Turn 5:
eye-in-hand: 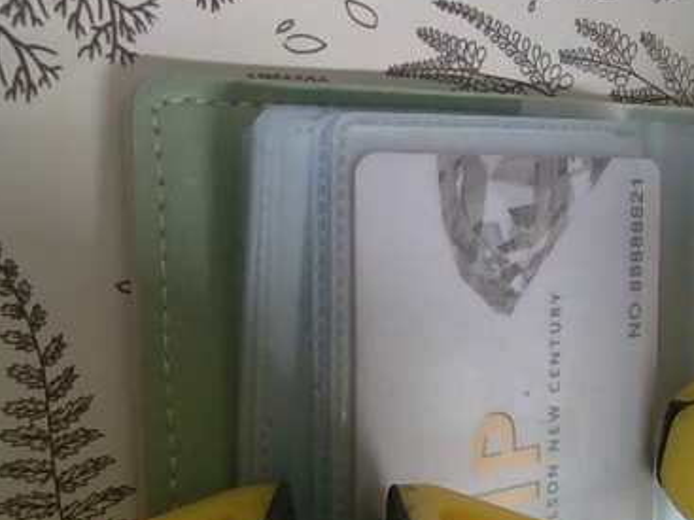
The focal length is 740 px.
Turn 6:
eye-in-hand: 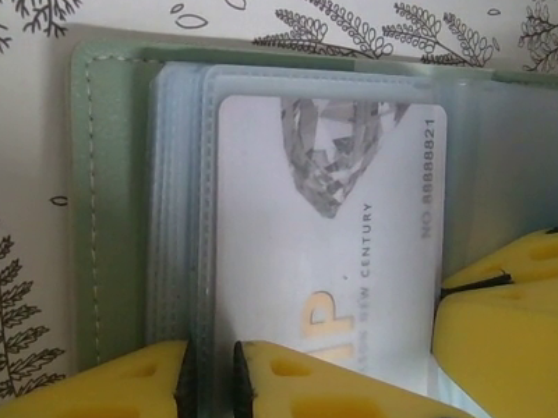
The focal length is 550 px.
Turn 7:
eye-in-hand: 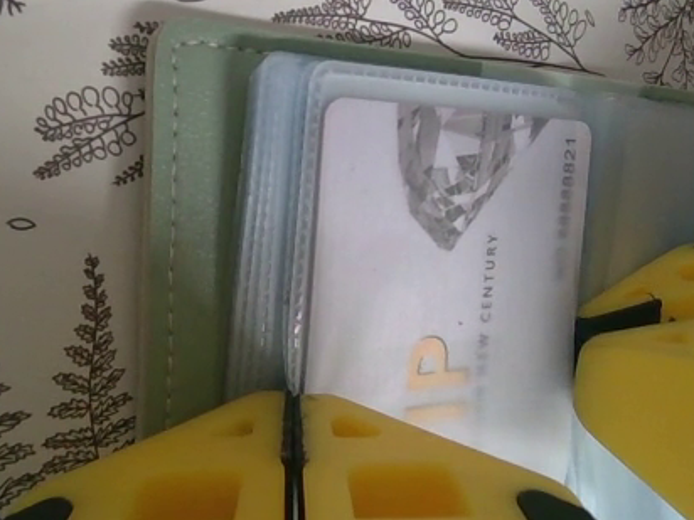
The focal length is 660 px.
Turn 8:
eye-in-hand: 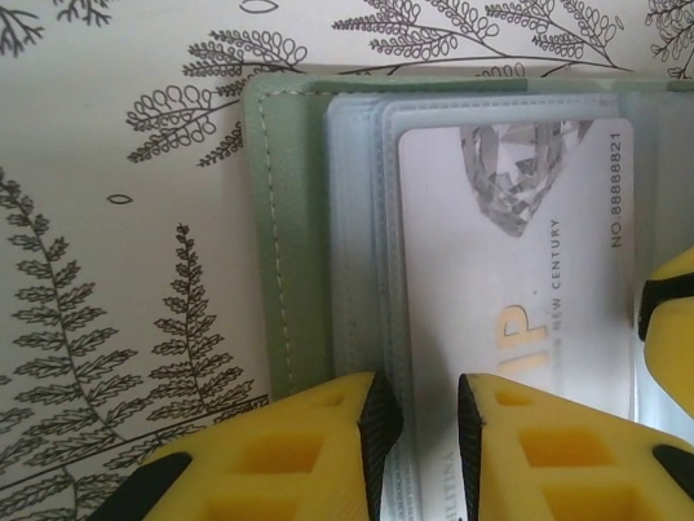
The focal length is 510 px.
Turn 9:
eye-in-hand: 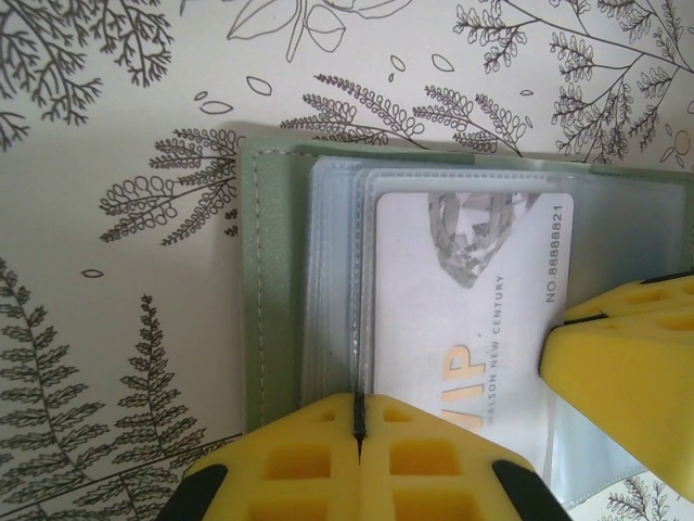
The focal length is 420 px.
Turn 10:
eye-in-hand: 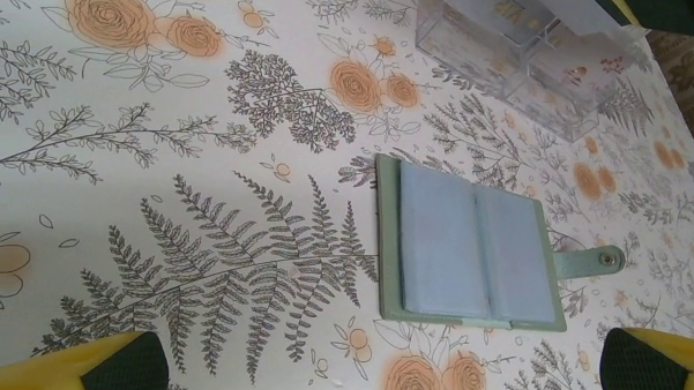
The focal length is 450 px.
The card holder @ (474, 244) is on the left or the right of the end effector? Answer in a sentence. The card holder @ (474, 244) lies to the gripper's right.
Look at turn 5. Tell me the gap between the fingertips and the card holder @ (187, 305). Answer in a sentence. The distance from the fingertips to the card holder @ (187, 305) is 3.3 cm.
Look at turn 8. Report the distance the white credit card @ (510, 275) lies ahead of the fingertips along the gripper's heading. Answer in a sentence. Looking down the gripper's axis, the fingertips are behind the white credit card @ (510, 275) by 1.6 cm.
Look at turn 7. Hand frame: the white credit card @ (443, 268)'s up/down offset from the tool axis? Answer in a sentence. To line the gripper up with the white credit card @ (443, 268) in its own frame, it must move 1.5 cm up.
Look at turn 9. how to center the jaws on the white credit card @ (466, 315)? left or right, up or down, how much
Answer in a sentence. The horizontal and vertical correction to target the white credit card @ (466, 315) is 2.6 cm right and 1.7 cm up.
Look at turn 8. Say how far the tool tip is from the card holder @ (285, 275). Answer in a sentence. The card holder @ (285, 275) lies roughly 3.3 cm from the fingertips.
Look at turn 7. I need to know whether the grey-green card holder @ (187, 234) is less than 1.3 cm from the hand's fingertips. Nope
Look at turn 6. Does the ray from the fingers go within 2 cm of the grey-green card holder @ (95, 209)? Nope
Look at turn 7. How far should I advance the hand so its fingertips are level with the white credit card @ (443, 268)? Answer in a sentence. For the fingertips to be even with the white credit card @ (443, 268), the arm must advance 1.8 cm.
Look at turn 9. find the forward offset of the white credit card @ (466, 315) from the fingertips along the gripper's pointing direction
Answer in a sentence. The approach-axis offset between the TCP and the white credit card @ (466, 315) is 1.5 cm.
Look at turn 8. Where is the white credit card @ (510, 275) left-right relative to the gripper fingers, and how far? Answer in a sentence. Measured sideways from the fingers, the position of the white credit card @ (510, 275) is 1.8 cm right.
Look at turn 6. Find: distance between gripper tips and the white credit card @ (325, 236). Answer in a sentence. From the fingertips, the distance to the white credit card @ (325, 236) comes to 3.1 cm.
